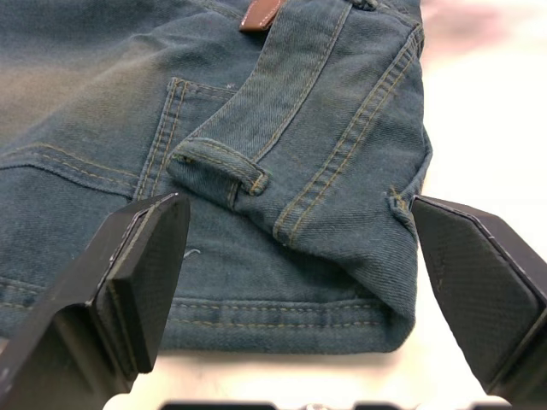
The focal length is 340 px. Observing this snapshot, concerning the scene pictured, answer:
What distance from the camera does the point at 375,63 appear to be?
190 millimetres

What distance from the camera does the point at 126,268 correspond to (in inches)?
2.39

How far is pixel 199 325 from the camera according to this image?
0.414 feet

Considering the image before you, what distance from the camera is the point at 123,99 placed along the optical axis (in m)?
0.19

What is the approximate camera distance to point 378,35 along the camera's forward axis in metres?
0.20

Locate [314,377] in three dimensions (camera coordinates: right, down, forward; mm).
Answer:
(15, 64, 123)

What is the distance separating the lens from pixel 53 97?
0.20 meters

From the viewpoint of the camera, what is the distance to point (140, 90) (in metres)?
0.19

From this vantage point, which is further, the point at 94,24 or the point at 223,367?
the point at 94,24

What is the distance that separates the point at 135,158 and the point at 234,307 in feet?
0.32

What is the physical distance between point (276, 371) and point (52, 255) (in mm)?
102

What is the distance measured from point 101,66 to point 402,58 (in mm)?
186

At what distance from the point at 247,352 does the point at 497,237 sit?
0.314 feet

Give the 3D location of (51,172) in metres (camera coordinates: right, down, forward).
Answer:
(-0.105, -0.015, 0.158)

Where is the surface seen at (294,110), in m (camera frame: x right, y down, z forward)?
(0.011, -0.050, 0.181)

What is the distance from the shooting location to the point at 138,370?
0.227ft

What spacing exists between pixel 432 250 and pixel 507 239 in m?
0.02

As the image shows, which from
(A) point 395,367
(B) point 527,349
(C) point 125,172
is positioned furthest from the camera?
(C) point 125,172

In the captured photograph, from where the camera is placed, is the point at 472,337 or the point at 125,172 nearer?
the point at 472,337

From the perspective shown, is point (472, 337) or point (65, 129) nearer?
point (472, 337)

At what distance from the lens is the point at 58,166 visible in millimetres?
160

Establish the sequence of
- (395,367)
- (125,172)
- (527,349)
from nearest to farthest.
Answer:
(527,349)
(395,367)
(125,172)

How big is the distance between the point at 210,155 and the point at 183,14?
0.449 ft
